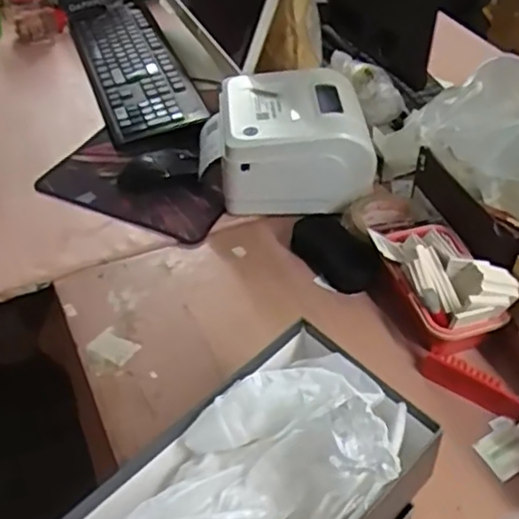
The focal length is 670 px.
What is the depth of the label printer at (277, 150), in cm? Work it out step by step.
Edge pixels: (198, 159), (377, 159)
Real size ~ 24.4 cm
Size in the image = 377 - 198 = 179 px
Distance from the camera = focal length * real size / size in the image = 670 * 24.4 / 179 = 91.3 cm
